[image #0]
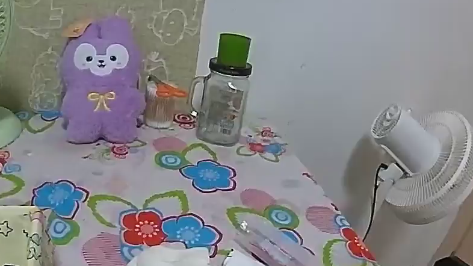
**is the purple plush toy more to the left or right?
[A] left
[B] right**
A

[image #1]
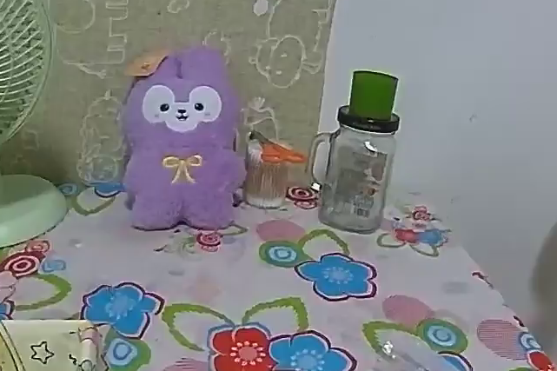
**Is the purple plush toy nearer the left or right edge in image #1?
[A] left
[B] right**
A

